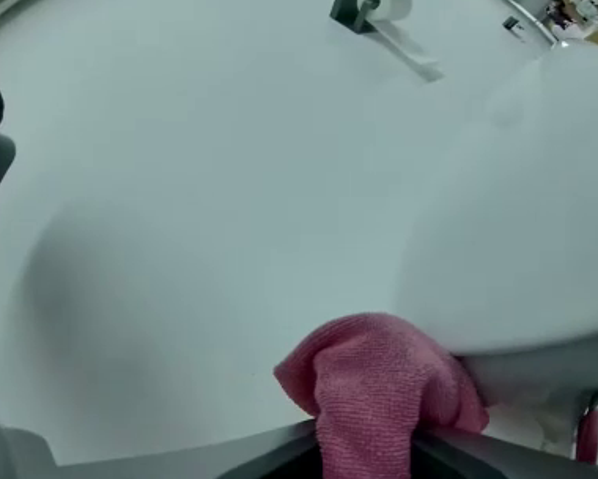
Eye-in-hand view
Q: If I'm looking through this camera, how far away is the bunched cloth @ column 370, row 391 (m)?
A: 0.069 m
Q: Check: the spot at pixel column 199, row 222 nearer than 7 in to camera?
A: nope
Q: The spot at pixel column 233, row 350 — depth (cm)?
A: 24.1 cm
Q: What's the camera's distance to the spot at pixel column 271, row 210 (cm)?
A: 30.6 cm
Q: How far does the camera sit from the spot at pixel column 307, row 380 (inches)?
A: 3.7 in
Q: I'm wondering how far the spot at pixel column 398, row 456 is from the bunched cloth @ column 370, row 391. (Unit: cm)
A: 2.5 cm
